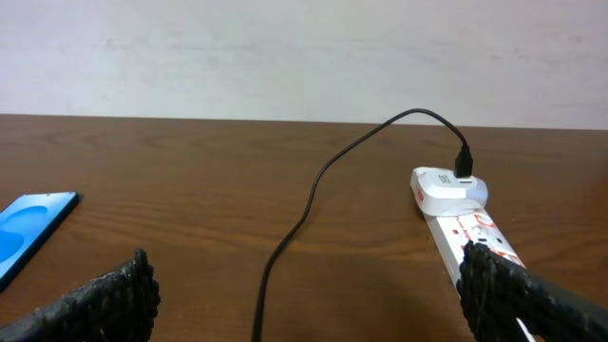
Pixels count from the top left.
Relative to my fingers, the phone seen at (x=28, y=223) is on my left.
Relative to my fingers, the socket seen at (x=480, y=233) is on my right.
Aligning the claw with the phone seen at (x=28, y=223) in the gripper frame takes 31.1 cm to the left and 12.8 cm down.
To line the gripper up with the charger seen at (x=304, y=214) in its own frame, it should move 0.2 cm to the right and 13.0 cm down.
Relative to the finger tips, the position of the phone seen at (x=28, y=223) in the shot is higher.
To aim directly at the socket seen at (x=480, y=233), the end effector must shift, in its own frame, down.
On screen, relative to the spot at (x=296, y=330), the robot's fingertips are higher.
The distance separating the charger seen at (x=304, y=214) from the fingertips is 27.4 cm.
